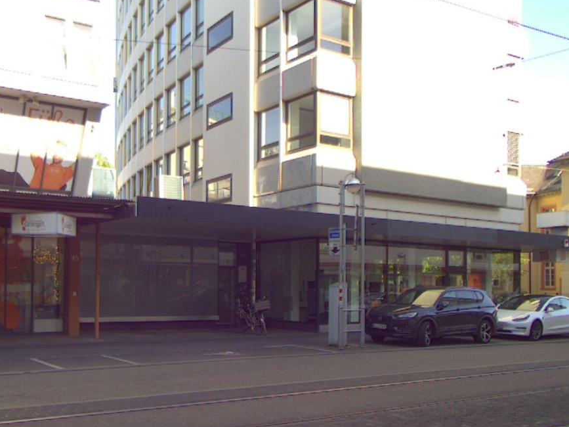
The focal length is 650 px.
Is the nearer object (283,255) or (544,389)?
(544,389)

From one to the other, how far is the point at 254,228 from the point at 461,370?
11471 millimetres

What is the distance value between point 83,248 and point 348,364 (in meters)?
10.4

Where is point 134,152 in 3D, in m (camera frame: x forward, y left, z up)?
(37.86, 8.90, 3.52)

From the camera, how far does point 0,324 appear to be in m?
17.3

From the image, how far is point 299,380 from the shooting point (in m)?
9.64

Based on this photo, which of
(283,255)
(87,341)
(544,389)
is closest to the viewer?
(544,389)

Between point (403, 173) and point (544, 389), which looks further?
point (403, 173)

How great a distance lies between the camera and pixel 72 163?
18215 millimetres

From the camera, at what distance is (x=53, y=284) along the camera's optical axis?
18806 mm

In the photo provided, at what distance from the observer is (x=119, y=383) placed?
9412 mm

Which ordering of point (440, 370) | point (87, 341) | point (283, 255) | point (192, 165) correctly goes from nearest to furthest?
point (440, 370)
point (87, 341)
point (283, 255)
point (192, 165)

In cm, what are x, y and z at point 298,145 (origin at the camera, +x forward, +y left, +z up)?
(2376, -44, 229)

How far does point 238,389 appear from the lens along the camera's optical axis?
8649 millimetres

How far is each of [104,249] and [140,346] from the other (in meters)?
5.76

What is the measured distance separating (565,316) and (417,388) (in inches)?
670

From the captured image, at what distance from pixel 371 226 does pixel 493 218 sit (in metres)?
10.0

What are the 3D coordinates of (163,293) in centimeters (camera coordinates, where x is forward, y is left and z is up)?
(2142, 406, -256)

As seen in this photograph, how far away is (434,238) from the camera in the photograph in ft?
87.4

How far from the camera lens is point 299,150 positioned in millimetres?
23505

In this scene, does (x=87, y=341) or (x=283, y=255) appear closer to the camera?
(x=87, y=341)

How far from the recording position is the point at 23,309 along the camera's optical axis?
18281 millimetres

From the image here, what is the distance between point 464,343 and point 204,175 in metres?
13.7
